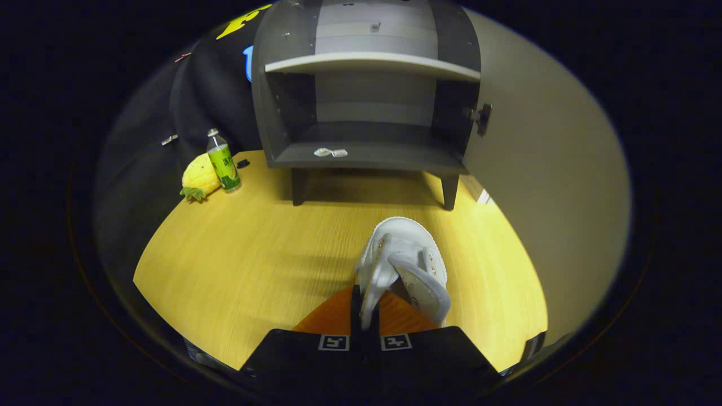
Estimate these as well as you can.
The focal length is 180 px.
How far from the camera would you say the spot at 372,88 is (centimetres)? The camera is 41.3 cm from the spot at 372,88.
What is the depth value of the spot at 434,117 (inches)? The camera is 17.5 in from the spot at 434,117.
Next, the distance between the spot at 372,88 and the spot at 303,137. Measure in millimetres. It's about 264 mm.
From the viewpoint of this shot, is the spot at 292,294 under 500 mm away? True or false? true
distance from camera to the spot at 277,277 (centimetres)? I'd estimate 24.4 cm.
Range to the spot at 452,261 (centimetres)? Its depth is about 26.7 cm.
